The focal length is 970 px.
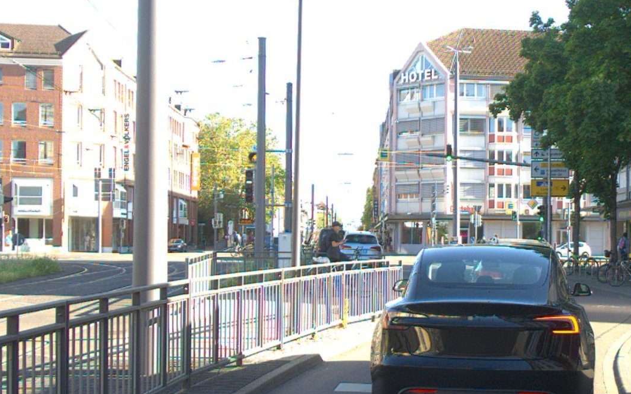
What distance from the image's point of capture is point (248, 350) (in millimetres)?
10508

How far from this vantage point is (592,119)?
1087 inches

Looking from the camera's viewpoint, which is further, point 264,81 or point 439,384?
point 264,81

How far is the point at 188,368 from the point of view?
8.87 metres

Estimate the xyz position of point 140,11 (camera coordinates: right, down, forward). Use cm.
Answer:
(-174, -176, 998)

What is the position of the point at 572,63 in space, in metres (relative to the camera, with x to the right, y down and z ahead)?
(8.78, -4.37, 32.50)

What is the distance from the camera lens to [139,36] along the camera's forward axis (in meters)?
10.0

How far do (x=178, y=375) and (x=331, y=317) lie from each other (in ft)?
17.3

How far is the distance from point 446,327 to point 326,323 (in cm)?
648

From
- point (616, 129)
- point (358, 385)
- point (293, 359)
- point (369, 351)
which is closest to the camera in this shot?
point (358, 385)

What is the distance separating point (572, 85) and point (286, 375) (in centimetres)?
2213

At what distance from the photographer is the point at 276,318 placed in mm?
11459

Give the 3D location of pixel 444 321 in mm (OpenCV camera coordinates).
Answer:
(964, 897, 7184)

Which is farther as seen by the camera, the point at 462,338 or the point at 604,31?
the point at 604,31

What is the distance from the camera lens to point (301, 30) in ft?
42.8

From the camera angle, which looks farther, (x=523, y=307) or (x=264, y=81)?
(x=264, y=81)

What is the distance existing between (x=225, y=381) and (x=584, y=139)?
21.5 m

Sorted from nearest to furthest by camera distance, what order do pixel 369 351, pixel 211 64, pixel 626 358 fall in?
pixel 626 358
pixel 369 351
pixel 211 64

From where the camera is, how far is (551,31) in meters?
43.4

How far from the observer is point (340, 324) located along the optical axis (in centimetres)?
1450

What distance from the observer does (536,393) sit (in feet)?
23.0

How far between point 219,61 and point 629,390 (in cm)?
1865

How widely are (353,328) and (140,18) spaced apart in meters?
6.05
